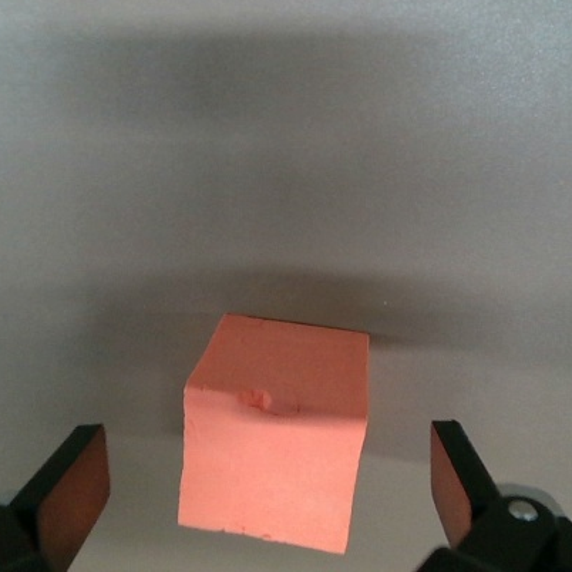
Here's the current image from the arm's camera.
- width of the orange block (mm): 60
